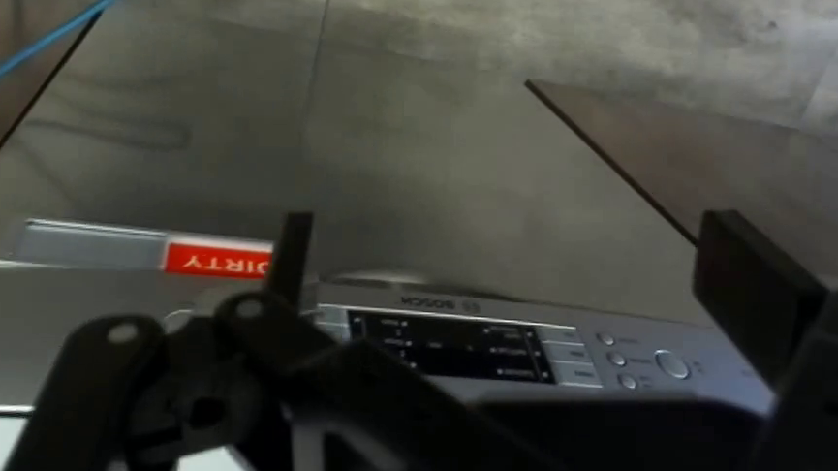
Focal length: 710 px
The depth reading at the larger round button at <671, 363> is 0.450m.
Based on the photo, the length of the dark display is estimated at 0.106m.
